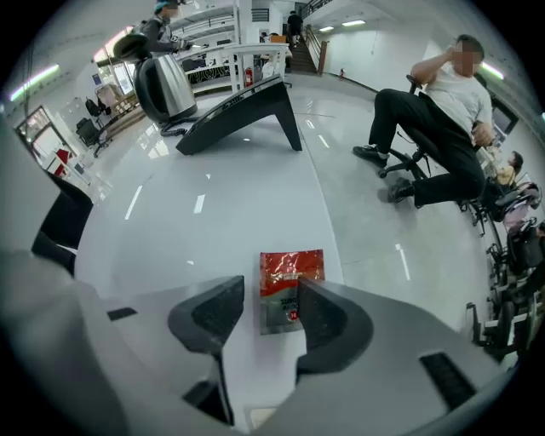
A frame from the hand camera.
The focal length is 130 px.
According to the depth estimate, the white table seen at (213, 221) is 5.8 inches from the camera.
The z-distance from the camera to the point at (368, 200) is 26.7 inches.
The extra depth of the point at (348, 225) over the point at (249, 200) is 17.3 inches.
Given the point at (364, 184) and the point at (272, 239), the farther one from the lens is the point at (364, 184).
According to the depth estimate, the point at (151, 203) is 6.3 inches from the camera.
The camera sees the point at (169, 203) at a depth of 6.2 inches.
